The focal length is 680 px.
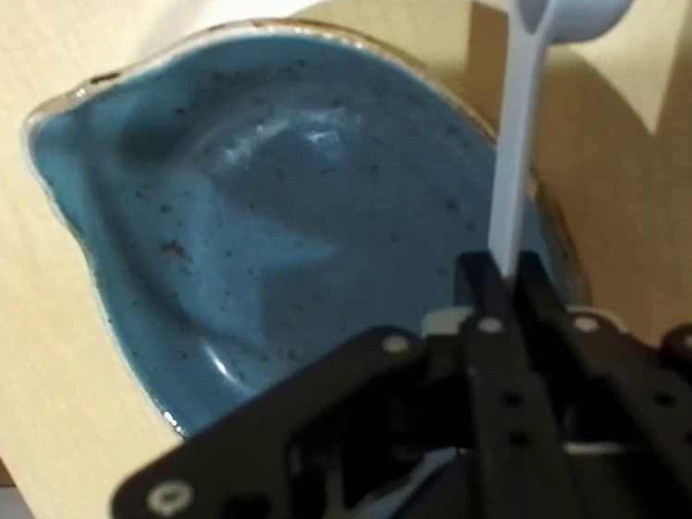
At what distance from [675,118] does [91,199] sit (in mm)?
193

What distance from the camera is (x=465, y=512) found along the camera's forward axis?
0.085 m

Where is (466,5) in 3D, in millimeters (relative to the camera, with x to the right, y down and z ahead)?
(35, -74, 192)

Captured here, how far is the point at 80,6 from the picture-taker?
257 millimetres

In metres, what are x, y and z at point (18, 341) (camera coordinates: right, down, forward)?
(-0.172, 0.043, 0.369)

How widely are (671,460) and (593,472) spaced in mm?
11

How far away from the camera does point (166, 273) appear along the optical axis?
27.5 cm

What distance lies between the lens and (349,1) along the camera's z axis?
0.207 metres

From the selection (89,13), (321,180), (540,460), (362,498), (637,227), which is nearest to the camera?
(540,460)

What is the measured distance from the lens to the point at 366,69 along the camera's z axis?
7.35 inches

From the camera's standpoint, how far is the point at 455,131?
0.625ft

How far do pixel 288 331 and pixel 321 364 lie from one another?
15.1 centimetres

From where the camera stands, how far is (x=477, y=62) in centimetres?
19.7

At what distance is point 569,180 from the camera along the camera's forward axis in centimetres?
19.9

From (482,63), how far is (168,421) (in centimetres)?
18.3

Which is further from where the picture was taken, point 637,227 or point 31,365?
point 31,365

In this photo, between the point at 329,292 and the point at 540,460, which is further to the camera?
the point at 329,292

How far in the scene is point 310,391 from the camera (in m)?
0.108

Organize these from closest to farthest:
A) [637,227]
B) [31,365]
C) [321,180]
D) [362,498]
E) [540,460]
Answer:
[540,460], [362,498], [637,227], [321,180], [31,365]

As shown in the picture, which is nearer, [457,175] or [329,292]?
[457,175]

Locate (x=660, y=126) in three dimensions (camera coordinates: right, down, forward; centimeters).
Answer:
(8.7, -3.7, 18.2)

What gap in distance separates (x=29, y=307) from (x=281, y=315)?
6.33 inches
